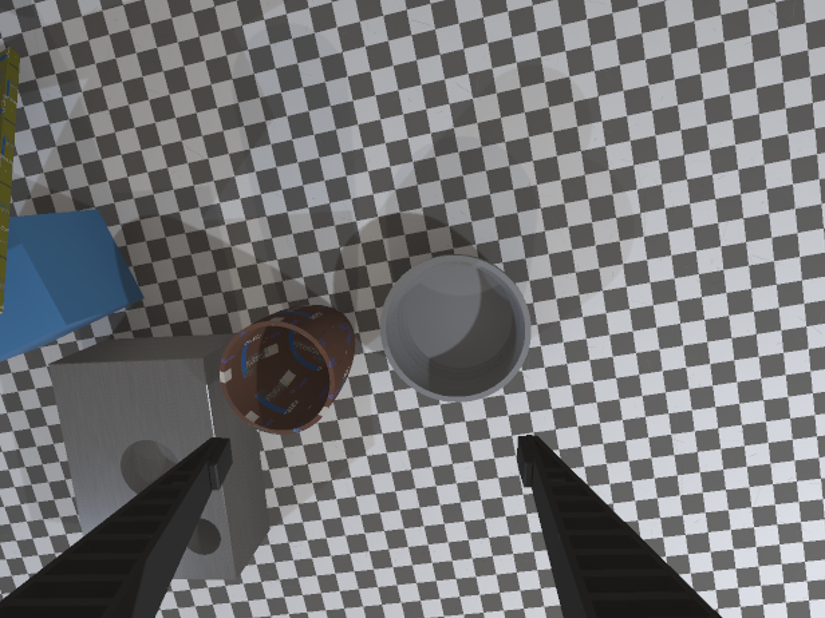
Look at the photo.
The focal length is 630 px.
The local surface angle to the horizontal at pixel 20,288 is 0°.
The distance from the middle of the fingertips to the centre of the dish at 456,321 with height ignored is 14mm.
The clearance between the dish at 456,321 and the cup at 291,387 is 19mm.
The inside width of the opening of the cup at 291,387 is 59mm.
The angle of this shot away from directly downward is 15°.
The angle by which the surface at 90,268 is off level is 90°.
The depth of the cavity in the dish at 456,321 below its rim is 36mm.
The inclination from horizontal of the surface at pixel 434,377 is 78°.
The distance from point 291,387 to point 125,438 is 108mm.
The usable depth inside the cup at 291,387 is 87mm.
